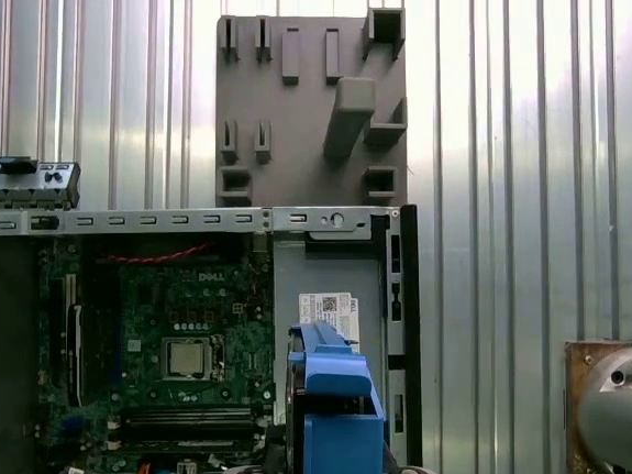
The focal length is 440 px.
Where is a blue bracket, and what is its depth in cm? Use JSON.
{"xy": [342, 444], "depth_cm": 11.2}
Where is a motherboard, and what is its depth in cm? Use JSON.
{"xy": [157, 352], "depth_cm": 44.8}
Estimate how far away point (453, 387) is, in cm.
47.2
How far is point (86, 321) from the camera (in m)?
0.384
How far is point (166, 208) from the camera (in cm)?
47.2
